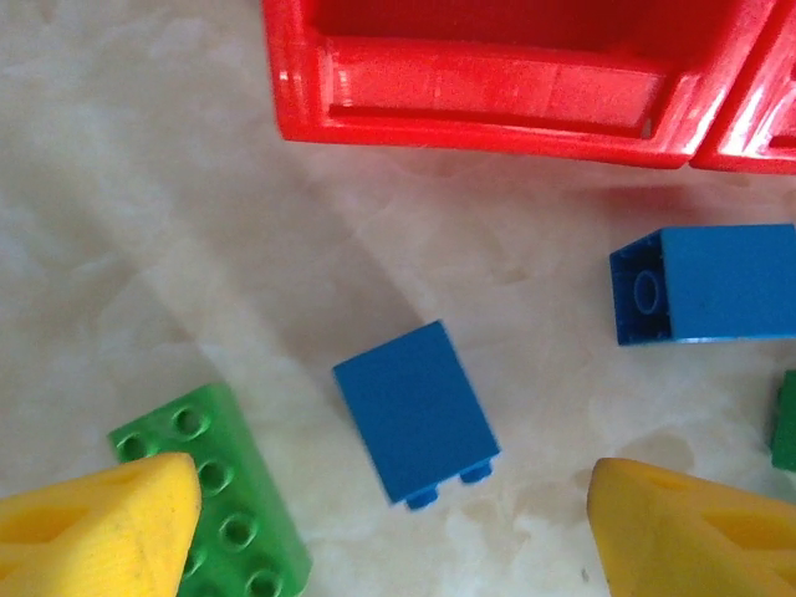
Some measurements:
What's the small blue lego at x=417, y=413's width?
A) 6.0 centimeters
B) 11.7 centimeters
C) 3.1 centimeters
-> C)
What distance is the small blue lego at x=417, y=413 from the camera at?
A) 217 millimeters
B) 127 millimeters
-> B)
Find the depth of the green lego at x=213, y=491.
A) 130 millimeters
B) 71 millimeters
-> A)
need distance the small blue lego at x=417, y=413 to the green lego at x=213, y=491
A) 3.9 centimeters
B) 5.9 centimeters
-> B)
